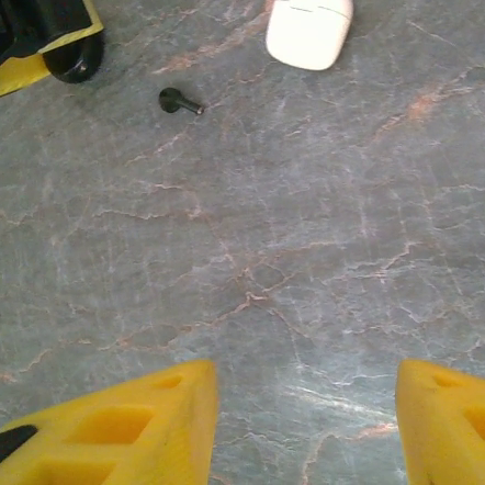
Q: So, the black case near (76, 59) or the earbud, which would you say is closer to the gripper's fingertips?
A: The earbud.
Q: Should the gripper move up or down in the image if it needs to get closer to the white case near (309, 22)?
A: Up.
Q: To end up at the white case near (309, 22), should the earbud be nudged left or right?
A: Right.
